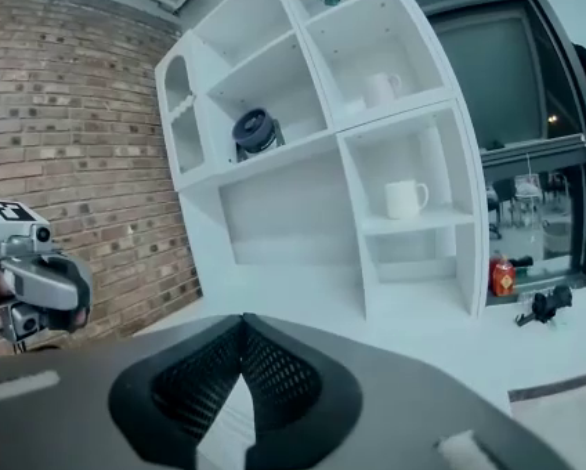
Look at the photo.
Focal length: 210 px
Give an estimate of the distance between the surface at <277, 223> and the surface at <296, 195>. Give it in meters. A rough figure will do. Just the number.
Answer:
0.16
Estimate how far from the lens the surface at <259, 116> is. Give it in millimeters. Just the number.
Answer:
657
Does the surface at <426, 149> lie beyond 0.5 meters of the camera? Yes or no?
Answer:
Yes
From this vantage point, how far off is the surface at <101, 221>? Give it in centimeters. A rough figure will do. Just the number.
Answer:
61
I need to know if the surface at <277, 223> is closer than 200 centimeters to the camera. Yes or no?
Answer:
Yes
